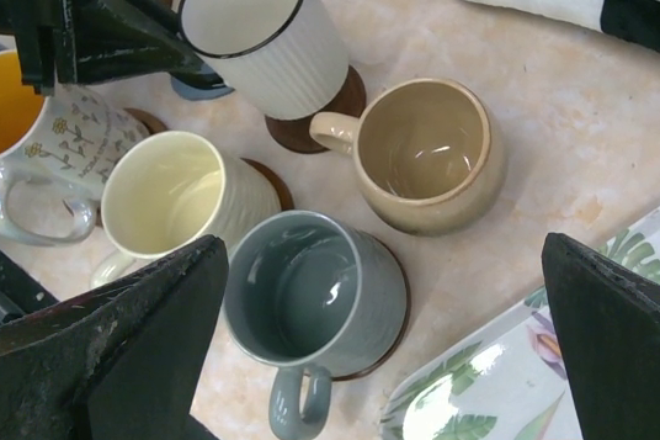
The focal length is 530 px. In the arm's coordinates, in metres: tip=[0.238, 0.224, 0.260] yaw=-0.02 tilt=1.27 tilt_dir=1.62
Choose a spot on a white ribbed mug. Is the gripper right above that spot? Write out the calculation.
White ribbed mug: pixel (185, 192)
Spot straight below the gripper: (460, 335)
Error right in the picture ≈ -0.213 m
Error up in the picture ≈ 0.110 m
Picture right, in the arm's axes = (cos(yaw), sin(yaw)) = (cos(-0.02), sin(-0.02)) = (1.000, -0.020)
Picture up, in the arm's axes = (-sin(yaw), cos(yaw)) = (0.020, 1.000)
Move = error right * picture right + error up * picture up = -0.213 * (1.000, -0.020) + 0.110 * (0.020, 1.000) = (-0.211, 0.114) m
Target = tip + move = (0.238, 0.224) + (-0.211, 0.114) = (0.027, 0.338) m
Distance to move = sqrt((-0.211)^2 + 0.114^2) = 0.240 m
Lined up (within 0.02 m)? 0.240 >= 0.02, so no
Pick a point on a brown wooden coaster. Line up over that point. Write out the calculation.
Brown wooden coaster: pixel (287, 136)
Spot straight below the gripper: (460, 335)
Error right in the picture ≈ -0.136 m
Error up in the picture ≈ 0.161 m
Picture right, in the arm's axes = (cos(yaw), sin(yaw)) = (cos(-0.02), sin(-0.02)) = (1.000, -0.020)
Picture up, in the arm's axes = (-sin(yaw), cos(yaw)) = (0.020, 1.000)
Move = error right * picture right + error up * picture up = -0.136 * (1.000, -0.020) + 0.161 * (0.020, 1.000) = (-0.133, 0.164) m
Target = tip + move = (0.238, 0.224) + (-0.133, 0.164) = (0.105, 0.388) m
Distance to move = sqrt((-0.133)^2 + 0.164^2) = 0.211 m
Lined up to begin with (within 0.02 m)? 0.211 >= 0.02, so no
